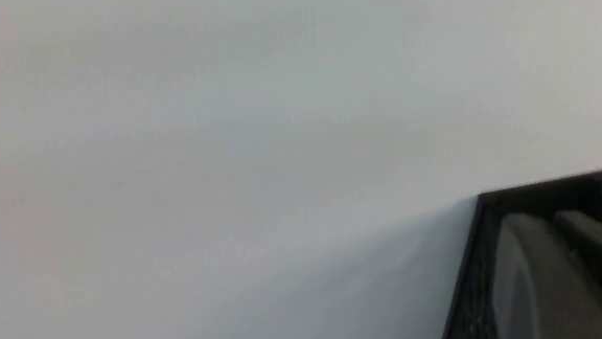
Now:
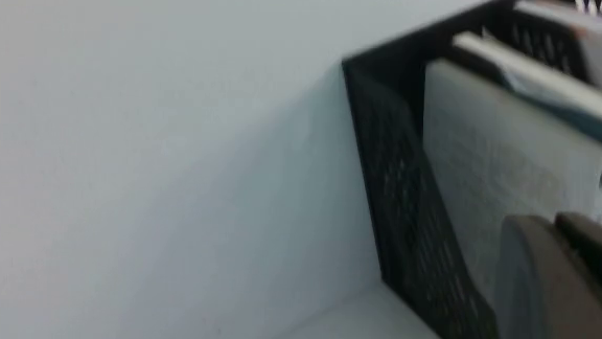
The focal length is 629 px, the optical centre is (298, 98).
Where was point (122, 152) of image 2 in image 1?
[215, 246]
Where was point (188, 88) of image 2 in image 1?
[304, 202]
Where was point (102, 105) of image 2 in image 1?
[209, 207]
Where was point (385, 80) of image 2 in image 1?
hidden
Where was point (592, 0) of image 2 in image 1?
out of view
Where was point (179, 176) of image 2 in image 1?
[265, 270]
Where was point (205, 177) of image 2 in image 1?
[291, 274]
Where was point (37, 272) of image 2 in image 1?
[100, 325]
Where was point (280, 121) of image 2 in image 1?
[389, 239]
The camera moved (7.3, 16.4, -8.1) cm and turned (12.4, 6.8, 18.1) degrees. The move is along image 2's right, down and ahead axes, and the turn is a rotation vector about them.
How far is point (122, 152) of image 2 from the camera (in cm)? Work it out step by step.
Match in image 1: (215, 246)
Lens distortion: small
Corrected for the turn = (215, 246) rotated by (-12.4, -6.8, -18.1) degrees = (207, 436)
Disparity in y = 436 - 152 = 284 px
Pixels from centre = 436 - 98 = 338 px
Depth = (focal length * move down - pixels from centre * move ahead) / disparity = (629 * 16.4 - 338 * (-8.1)) / 284 = (10315.6 - (-2737.8)) / 284 = 13053.4 / 284 = 46.0 cm
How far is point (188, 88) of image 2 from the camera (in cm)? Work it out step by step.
Match in image 1: (304, 202)
Lens distortion: small
Corrected for the turn = (304, 202) rotated by (-12.4, -6.8, -18.1) degrees = (285, 352)
Disparity in y = 352 - 88 = 264 px
Pixels from centre = 352 - 98 = 254 px
Depth = (focal length * move down - pixels from centre * move ahead) / disparity = (629 * 16.4 - 254 * (-8.1)) / 264 = (10315.6 - (-2057.4)) / 264 = 12373 / 264 = 46.9 cm
